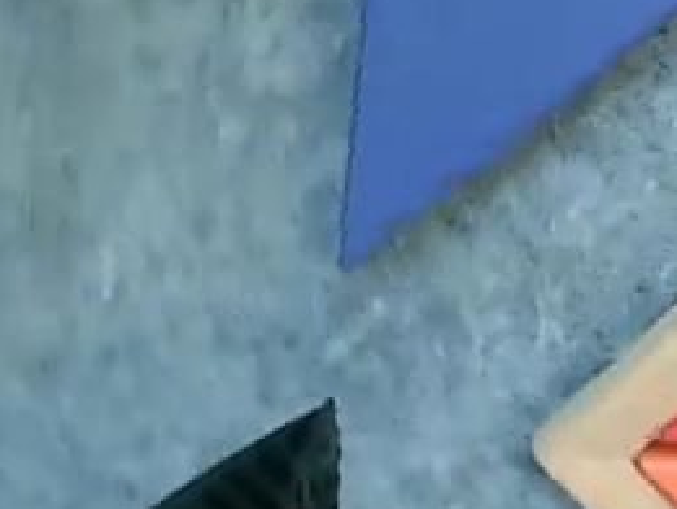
- How long would a straight line from the spot at pixel (76, 427) to the dark blue triangle located at (488, 66) be? Tell me briefly.
- Around 9 centimetres, point to point.
- Can you tell how far the dark blue triangle located at (488, 66) is from the camera? Tell me briefly.
- 15 centimetres, roughly.
- Quick one: depth of the spot at pixel (460, 484)? Answer in a sentence.
- I'd estimate 18 centimetres.
- Range to the spot at pixel (76, 427)? Answer in a sentence.
- The camera is 19 centimetres from the spot at pixel (76, 427).
